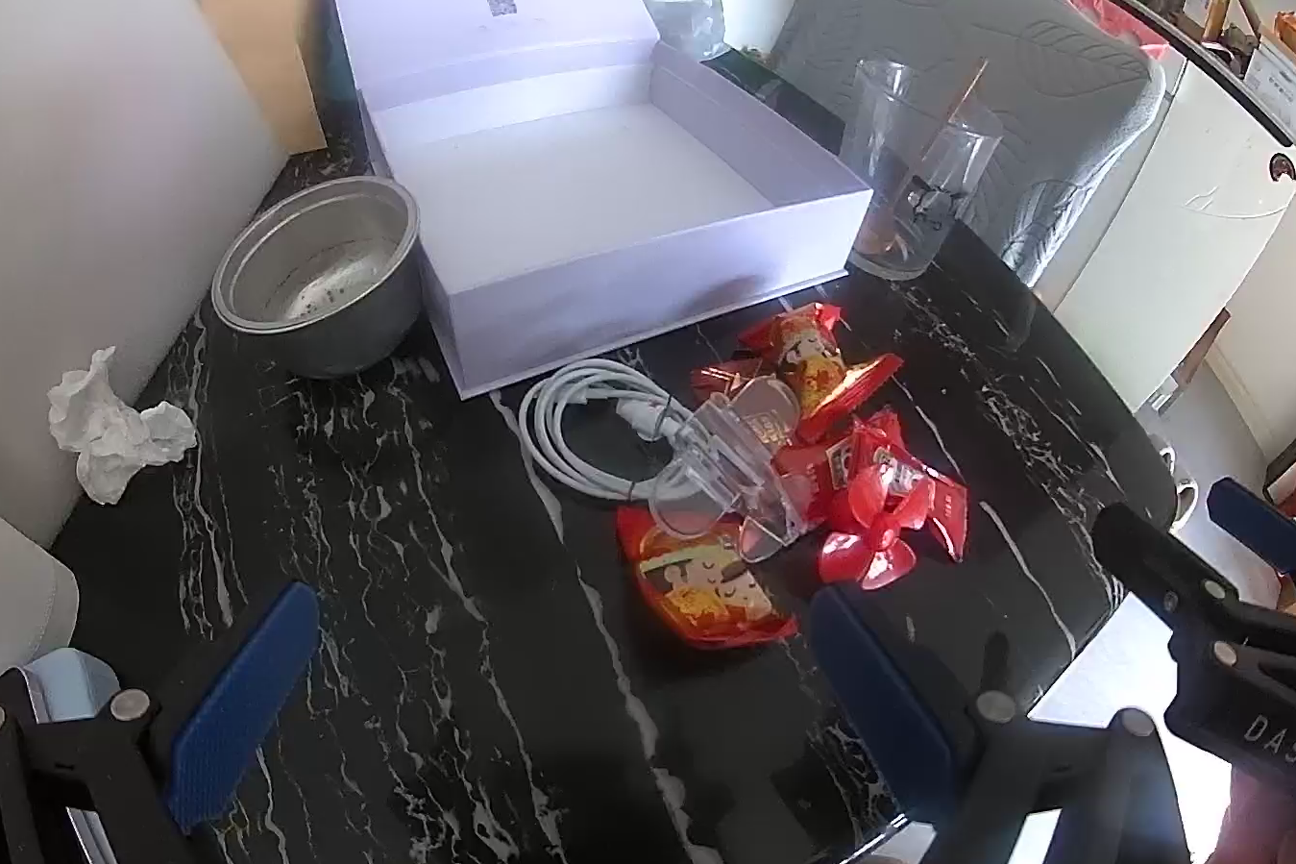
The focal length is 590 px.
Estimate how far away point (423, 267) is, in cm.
23.0
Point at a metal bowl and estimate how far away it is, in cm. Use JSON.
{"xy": [322, 279], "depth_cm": 28.2}
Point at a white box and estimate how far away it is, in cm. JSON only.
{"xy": [604, 192], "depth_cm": 33.9}
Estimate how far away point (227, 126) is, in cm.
30.7
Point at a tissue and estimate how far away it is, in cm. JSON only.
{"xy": [113, 439], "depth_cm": 20.3}
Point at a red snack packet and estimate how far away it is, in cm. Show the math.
Location: (700, 587)
Opposite edges: (647, 604), (738, 551)
Apparent size = √((738 - 647)² + (604 - 551)²) = 105 px
Actual size ≈ 3.3 cm
Depth = focal length · actual size / apparent size = 590 · 3.3 / 105 = 18.5 cm
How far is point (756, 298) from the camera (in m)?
0.286
